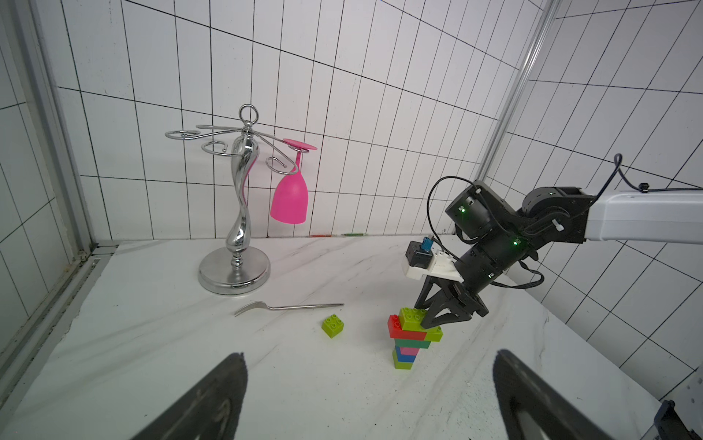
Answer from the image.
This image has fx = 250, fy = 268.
Relative to the jaws, the side-to-side position of the small lime brick located at (333, 326) is 0.059 m left.
The fingertips would draw even with the small lime brick located at (333, 326) after a forward move of 0.283 m.
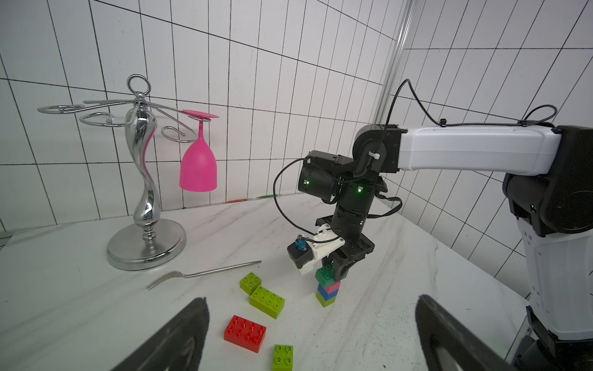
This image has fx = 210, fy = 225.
Relative to the jaws, the side-to-side position of the metal fork located at (174, 273) is 0.274 m left.
The fingertips would draw even with the metal fork located at (174, 273) after a forward move of 0.244 m.
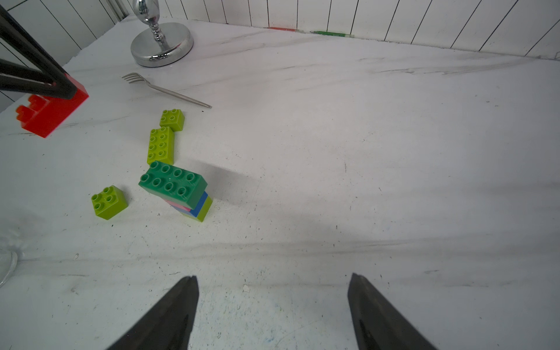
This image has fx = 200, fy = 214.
Relative to the jaws, the side-to-side position of the small lime brick located at (109, 202) is 0.224 m left.
The fingertips would draw even with the small lime brick located at (109, 202) after a forward move of 0.160 m.
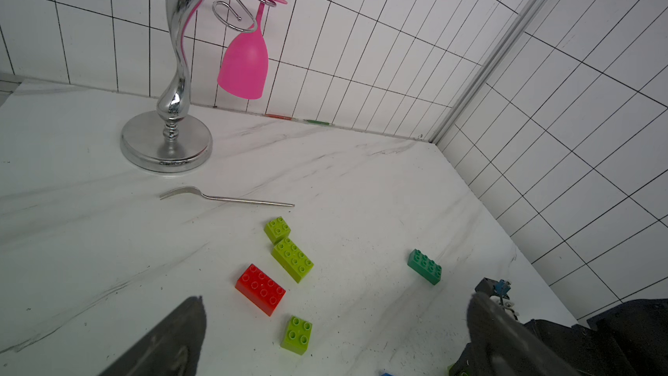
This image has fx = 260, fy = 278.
Relative to the jaws, the side-to-side position of the lime brick located at (291, 258) is 0.059 m left.
The fingertips would draw even with the lime brick located at (291, 258) after a forward move of 0.240 m.
